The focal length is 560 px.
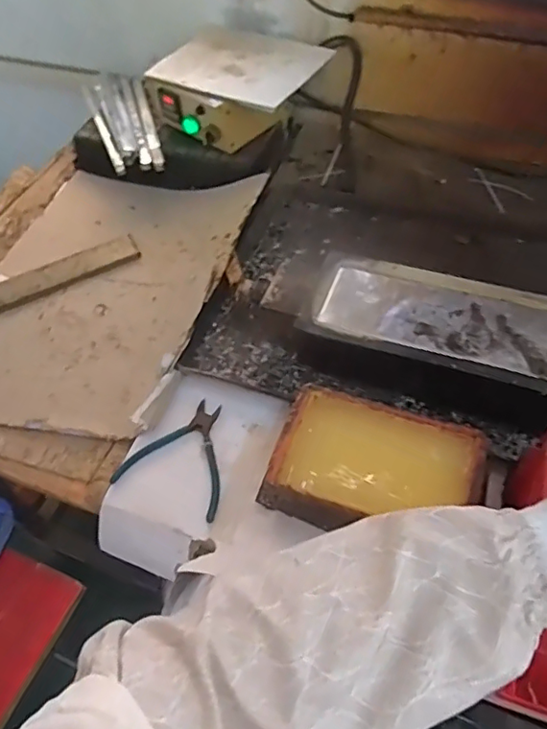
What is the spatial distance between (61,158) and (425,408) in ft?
2.703

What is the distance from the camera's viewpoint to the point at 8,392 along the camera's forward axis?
29.43 inches

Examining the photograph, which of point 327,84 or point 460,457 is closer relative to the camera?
point 460,457

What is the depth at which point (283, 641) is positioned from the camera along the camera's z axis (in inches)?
11.39

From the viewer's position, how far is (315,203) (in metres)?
0.909

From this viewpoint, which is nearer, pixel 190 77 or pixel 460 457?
pixel 460 457

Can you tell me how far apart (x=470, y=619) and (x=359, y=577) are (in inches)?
2.38

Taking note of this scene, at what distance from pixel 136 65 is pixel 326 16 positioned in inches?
15.40

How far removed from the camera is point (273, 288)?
711 millimetres

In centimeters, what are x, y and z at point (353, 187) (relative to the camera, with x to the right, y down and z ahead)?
(14.0, -31.0, 98.7)

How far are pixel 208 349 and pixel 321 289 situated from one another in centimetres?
17.0

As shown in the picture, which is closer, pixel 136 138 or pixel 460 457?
pixel 460 457

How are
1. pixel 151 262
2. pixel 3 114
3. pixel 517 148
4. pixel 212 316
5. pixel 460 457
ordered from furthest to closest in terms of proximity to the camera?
pixel 3 114, pixel 517 148, pixel 151 262, pixel 212 316, pixel 460 457

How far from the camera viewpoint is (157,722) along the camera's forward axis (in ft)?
0.834

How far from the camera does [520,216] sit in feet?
2.894

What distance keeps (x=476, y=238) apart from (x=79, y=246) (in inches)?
24.65

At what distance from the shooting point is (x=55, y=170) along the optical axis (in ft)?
3.404

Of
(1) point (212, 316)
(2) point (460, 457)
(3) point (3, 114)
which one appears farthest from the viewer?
(3) point (3, 114)

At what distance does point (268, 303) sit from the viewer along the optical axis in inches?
27.71

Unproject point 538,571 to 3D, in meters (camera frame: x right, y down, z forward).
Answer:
(0.143, 0.112, 0.304)

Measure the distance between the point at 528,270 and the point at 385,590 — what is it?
62.1 cm

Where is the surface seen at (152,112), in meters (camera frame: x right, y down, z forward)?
(-0.220, -0.456, 1.022)

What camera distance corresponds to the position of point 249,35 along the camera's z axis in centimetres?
99.6
